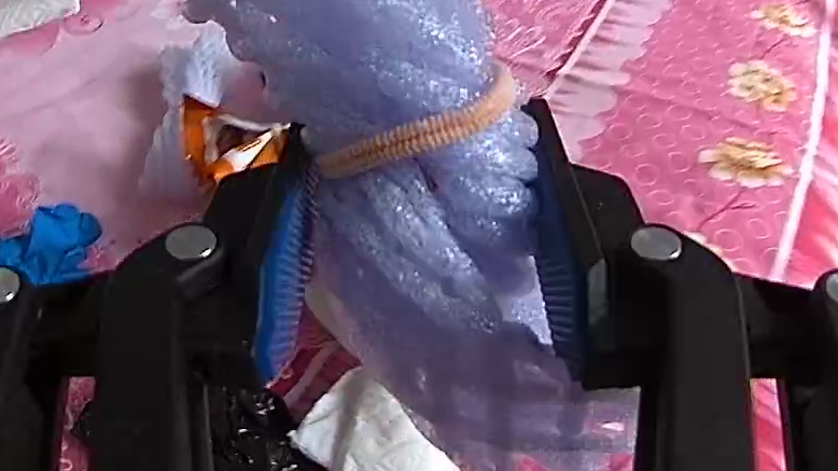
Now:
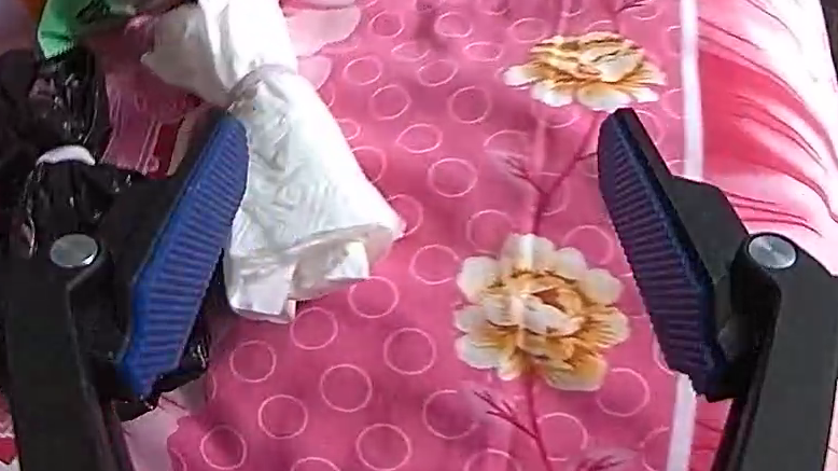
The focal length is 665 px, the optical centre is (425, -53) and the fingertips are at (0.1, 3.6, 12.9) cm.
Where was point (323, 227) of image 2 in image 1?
out of view
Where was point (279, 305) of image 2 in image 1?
out of view
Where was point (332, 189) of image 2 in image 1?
[423, 466]
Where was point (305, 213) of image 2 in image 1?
out of view
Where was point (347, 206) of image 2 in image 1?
out of view
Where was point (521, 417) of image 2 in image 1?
out of view
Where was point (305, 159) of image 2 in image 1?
[410, 439]
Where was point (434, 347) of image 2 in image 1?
out of view
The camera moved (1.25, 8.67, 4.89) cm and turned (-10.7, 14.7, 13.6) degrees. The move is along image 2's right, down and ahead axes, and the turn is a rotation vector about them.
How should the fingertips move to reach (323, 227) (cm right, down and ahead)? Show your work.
Same point in image 1: out of view, so can't triangulate
Estimated depth ≈ 15.4 cm
Right of the camera ≈ -2.5 cm
Down from the camera ≈ 7.0 cm
Offset = (right, down, depth) − fingertips = (-2.5, 7.0, 15.4) − (0.1, 3.6, 12.9) = (-2.6, 3.4, 2.5) cm
Between the fingers? no
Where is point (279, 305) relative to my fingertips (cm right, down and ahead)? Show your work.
Same point in image 1: out of view, so can't triangulate
Estimated depth ≈ 14.5 cm
Right of the camera ≈ -3.6 cm
Down from the camera ≈ 8.9 cm
Offset = (right, down, depth) − fingertips = (-3.6, 8.9, 14.5) − (0.1, 3.6, 12.9) = (-3.7, 5.3, 1.6) cm
Between the fingers? no
